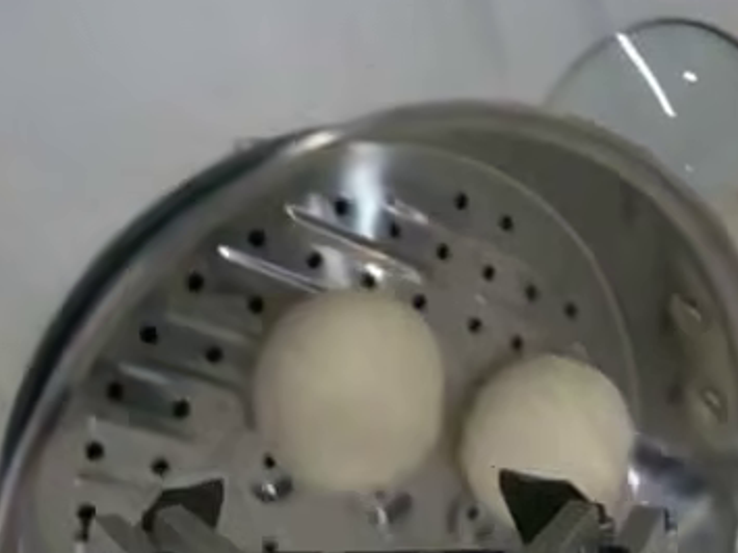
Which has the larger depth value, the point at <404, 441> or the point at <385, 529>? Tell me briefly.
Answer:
the point at <385, 529>
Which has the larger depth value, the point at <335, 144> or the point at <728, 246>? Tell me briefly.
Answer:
the point at <728, 246>
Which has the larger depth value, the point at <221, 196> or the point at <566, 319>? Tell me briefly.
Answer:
the point at <566, 319>
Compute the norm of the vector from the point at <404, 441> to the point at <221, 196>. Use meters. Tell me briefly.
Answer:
Around 0.116 m, point to point.
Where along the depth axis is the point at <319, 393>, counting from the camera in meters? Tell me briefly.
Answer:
Approximately 0.233 m.
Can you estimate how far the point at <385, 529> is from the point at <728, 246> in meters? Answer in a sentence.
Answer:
It's about 0.175 m.
